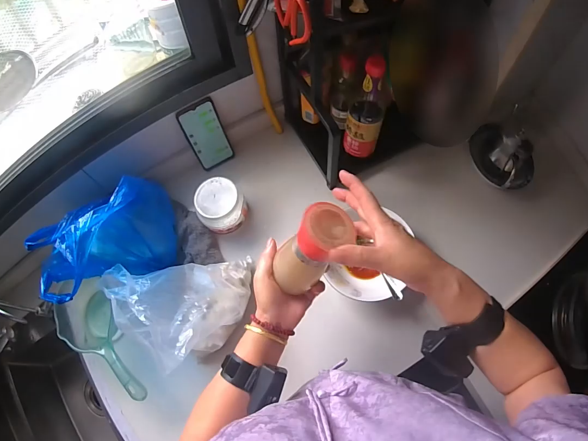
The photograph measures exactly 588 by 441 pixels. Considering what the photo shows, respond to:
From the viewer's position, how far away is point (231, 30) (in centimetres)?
47.6

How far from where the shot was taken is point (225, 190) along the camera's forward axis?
619 mm

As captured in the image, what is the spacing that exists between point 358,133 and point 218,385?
0.472 m

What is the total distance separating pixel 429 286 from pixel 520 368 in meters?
0.148

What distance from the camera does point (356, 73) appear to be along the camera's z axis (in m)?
0.566

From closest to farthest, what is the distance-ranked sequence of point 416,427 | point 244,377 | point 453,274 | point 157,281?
point 416,427, point 453,274, point 244,377, point 157,281

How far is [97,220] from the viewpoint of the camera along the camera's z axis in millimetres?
432

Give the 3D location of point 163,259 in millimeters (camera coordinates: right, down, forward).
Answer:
(-245, 71, 588)

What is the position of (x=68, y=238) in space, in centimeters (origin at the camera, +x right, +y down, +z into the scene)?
(-33.5, 2.4, 41.2)

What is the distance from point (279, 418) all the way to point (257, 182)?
1.698ft

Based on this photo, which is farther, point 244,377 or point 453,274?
point 244,377

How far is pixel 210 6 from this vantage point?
0.438 m

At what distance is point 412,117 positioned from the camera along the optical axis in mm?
673

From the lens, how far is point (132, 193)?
1.629 ft

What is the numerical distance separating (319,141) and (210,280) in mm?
352

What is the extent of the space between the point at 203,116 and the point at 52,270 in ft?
1.299

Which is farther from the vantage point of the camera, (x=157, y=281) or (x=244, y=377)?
(x=157, y=281)

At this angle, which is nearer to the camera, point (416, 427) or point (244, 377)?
point (416, 427)

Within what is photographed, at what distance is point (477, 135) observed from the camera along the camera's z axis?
2.125ft

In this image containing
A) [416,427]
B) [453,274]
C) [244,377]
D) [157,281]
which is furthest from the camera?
[157,281]

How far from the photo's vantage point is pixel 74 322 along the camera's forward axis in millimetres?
620

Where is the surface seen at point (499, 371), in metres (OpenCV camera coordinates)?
(0.223, 0.172, 0.294)

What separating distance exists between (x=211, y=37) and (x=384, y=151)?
40.8 cm
